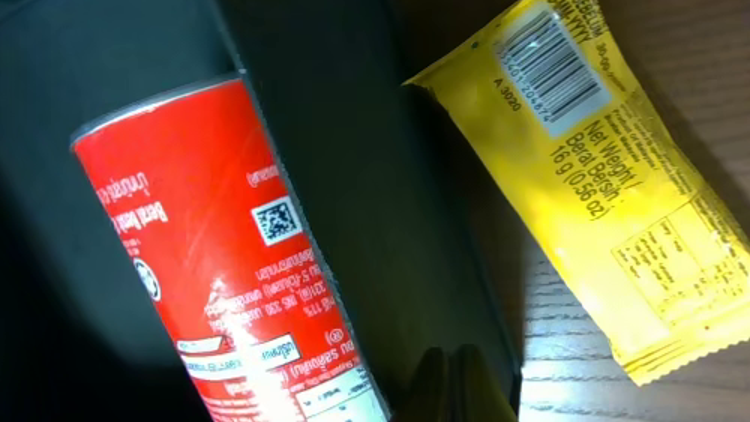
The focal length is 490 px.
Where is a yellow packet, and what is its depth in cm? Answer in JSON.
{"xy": [647, 192], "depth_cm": 12.7}
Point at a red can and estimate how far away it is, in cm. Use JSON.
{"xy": [234, 266], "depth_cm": 9.7}
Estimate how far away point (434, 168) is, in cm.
14.3
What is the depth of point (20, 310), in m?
0.195
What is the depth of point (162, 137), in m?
0.092
